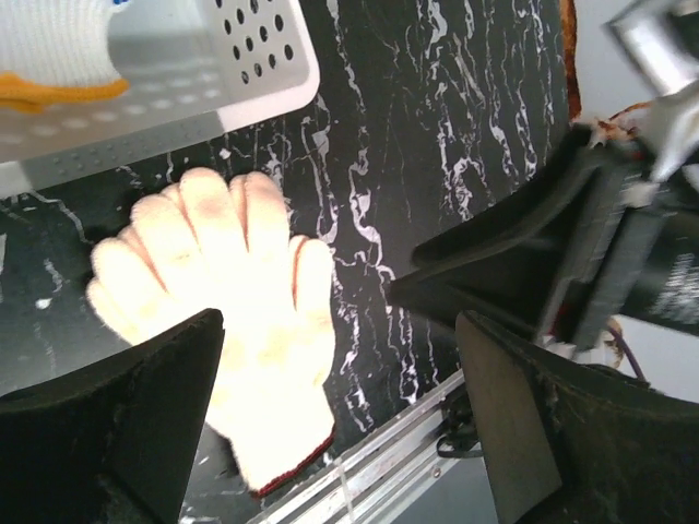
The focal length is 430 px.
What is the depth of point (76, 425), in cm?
6.8
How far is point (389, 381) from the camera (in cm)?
39.1
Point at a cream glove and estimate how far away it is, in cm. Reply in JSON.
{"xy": [204, 245], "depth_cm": 27.0}
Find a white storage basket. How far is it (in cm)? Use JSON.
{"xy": [212, 68], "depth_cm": 27.0}
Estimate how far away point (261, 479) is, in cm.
28.9
